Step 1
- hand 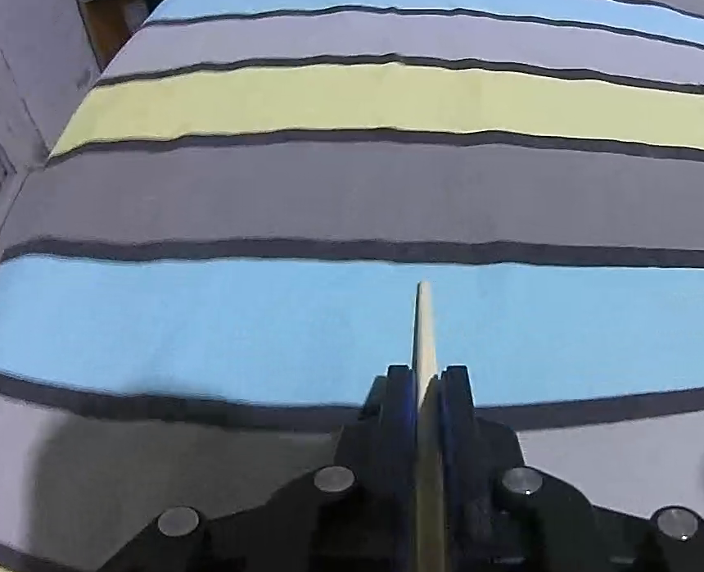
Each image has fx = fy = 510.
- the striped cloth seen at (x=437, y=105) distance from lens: 18.8 cm
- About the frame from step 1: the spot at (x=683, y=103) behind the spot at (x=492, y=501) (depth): 11.1 cm
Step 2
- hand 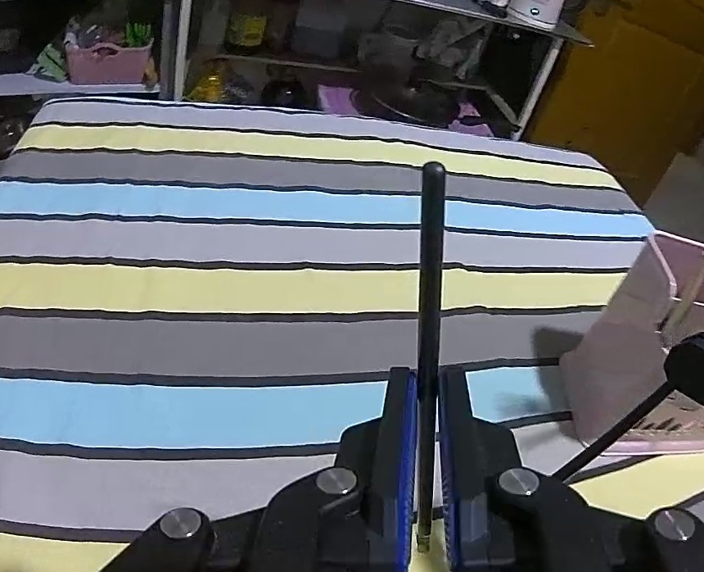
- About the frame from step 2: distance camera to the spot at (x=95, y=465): 26.0 cm
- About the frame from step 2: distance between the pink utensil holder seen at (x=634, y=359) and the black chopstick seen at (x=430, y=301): 25.8 cm
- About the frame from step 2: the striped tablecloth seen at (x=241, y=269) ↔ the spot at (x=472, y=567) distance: 34.5 cm
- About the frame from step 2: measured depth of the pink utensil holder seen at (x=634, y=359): 29.4 cm
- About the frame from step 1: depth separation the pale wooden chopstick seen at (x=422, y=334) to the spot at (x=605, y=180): 3.4 cm
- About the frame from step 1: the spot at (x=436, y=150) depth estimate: 17.5 cm
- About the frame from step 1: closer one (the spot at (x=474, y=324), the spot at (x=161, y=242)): the spot at (x=474, y=324)
